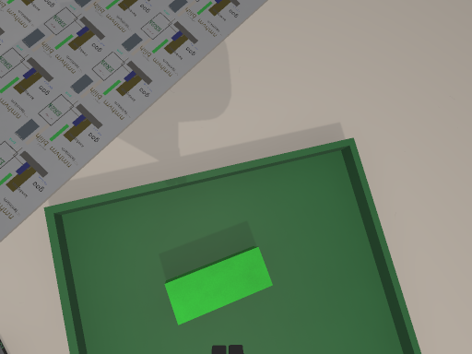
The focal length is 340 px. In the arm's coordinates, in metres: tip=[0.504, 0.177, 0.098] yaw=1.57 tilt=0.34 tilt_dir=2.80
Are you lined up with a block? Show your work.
Block: at (218, 284)
Going straight down, the gripper lands at: (209, 305)
Offset right in the image ≈ 0.004 m
Offset up in the image ≈ 0.018 m
Image right, in the arm's axes = (cos(yaw), sin(yaw)) = (cos(1.57), sin(1.57)) = (0.001, 1.000)
Image up, in the arm's axes = (-sin(yaw), cos(yaw)) = (-1.000, 0.001)
Move = offset right × image right + offset up × image up = 0.004 × (0.001, 1.000) + 0.018 × (-1.000, 0.001) = (-0.018, 0.004) m
New position = tip + move = (0.504, 0.177) + (-0.018, 0.004) = (0.486, 0.181) m
Distance to move = √((-0.018)² + 0.004²) = 0.018 m
Lined up (within 0.02 m)? 0.018 < 0.02, so yes
